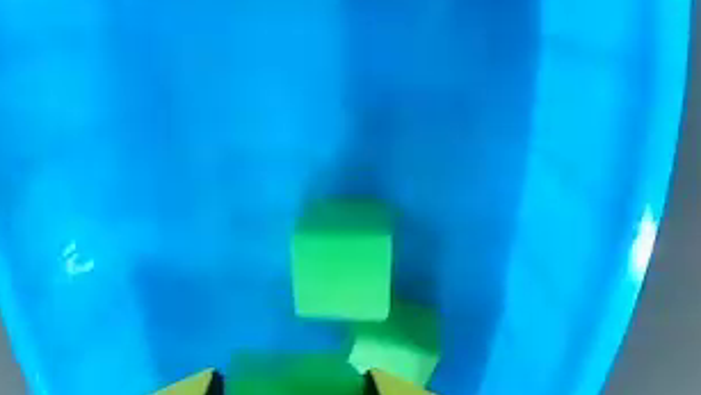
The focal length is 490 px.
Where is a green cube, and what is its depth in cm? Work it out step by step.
Pixel: (343, 238)
Opposite edges: (291, 261), (391, 261)
Size in pixels = 391 - 291 = 100 px
Actual size ≈ 2.9 cm
Depth = focal length × actual size / size in pixels = 490 × 2.9 / 100 = 14.2 cm
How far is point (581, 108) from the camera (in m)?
0.11
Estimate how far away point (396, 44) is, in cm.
14.2
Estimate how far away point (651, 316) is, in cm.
17.0
